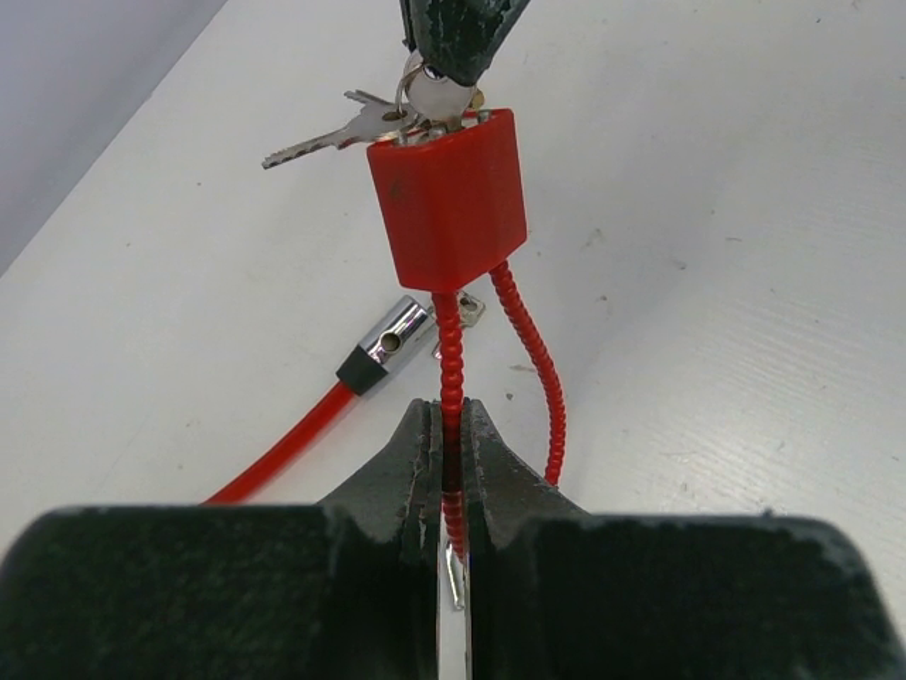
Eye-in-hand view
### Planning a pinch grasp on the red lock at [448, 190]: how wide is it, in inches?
1 in

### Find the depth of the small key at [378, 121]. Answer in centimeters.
12 cm

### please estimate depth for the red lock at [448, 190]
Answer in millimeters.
108 mm

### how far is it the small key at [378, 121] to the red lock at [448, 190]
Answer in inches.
1 in

